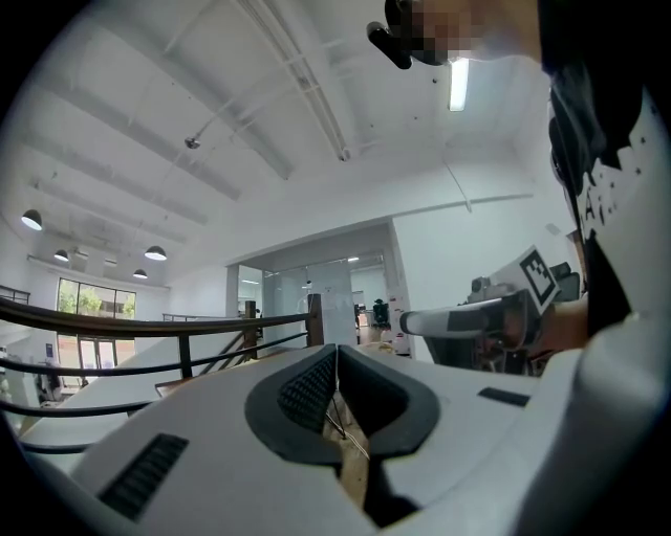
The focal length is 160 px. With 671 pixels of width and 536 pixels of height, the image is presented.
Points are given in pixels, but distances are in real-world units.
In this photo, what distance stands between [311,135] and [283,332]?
5045 mm

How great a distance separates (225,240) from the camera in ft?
10.950

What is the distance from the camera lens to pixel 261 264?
4.614m

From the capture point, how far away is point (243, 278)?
15.668 feet

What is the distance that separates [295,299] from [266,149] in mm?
3973

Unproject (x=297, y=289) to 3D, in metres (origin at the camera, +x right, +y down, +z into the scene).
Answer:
(-1.160, 0.616, 4.843)

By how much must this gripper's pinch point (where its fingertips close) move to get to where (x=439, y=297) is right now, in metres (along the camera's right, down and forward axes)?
(1.277, 0.291, 1.611)

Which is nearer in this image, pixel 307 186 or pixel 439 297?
pixel 439 297

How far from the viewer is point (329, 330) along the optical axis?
4.282 metres

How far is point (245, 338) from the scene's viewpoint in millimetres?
2616

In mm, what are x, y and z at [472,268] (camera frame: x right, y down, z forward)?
(1722, -16, 1624)

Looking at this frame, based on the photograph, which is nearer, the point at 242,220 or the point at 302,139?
the point at 302,139

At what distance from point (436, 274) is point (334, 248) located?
9.901 feet

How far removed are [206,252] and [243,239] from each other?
172.7 centimetres

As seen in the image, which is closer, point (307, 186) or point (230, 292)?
point (307, 186)

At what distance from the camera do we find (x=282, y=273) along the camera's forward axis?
5.132 meters

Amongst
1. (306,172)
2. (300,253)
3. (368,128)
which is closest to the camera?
(368,128)

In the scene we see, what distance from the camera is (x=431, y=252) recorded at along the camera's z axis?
1.839 meters

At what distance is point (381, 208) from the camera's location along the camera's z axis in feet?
6.907

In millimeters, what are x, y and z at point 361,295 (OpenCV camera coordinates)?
(1109, 1089, 6514)

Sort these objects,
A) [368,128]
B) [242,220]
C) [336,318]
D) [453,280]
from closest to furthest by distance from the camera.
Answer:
[453,280], [368,128], [242,220], [336,318]

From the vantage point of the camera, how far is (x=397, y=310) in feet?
10.037

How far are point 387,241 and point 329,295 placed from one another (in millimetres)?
2178

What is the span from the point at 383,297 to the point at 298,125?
6.055 metres

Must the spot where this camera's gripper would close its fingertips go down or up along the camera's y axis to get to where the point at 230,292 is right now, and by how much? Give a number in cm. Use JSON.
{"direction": "down", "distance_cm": 51.5}

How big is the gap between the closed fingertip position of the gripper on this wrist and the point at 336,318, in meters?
4.374

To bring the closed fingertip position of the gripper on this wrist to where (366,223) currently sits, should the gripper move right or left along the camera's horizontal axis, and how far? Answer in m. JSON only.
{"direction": "right", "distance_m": 0.457}
